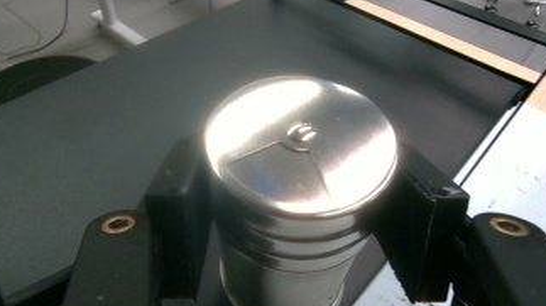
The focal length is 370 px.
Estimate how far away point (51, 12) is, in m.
1.885
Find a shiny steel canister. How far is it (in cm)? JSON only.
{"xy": [300, 139], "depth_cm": 6.4}
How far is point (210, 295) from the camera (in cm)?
13.6
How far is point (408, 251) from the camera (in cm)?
7.7
